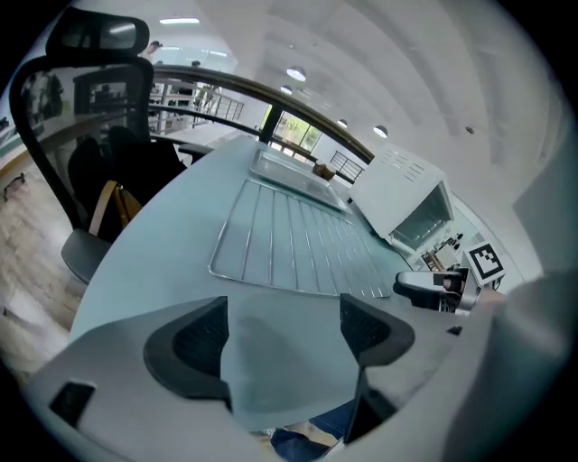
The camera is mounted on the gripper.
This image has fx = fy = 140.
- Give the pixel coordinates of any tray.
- (289, 172)
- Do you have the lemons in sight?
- nope
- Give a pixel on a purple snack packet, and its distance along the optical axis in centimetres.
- not visible
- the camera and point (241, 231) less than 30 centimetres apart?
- yep
